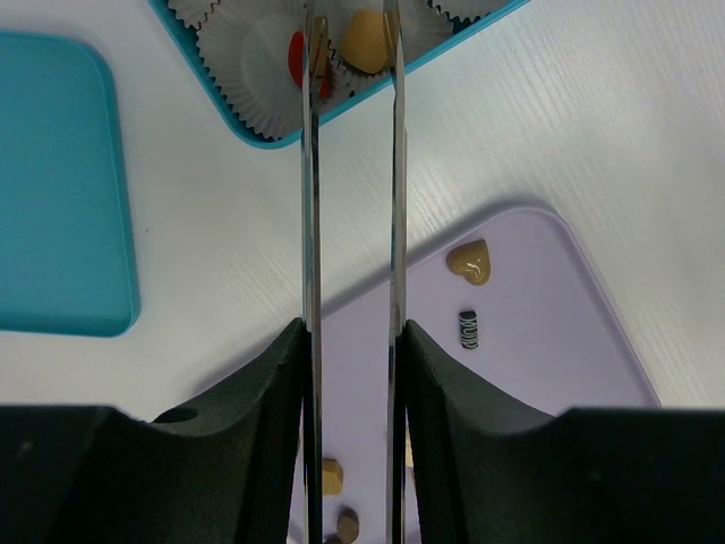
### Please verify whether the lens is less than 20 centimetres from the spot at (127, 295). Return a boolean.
false

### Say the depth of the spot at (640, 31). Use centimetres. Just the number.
23.9

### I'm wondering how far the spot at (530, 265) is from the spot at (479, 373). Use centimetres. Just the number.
8.6

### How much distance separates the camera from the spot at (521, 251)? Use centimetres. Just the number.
28.4

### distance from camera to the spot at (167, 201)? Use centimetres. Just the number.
27.9

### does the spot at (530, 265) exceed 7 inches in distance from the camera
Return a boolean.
true

